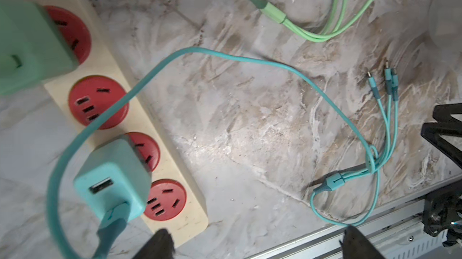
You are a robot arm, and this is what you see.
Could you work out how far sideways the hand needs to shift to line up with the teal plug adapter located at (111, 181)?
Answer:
8.6 centimetres to the left
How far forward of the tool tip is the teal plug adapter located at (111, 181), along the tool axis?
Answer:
around 4.4 centimetres
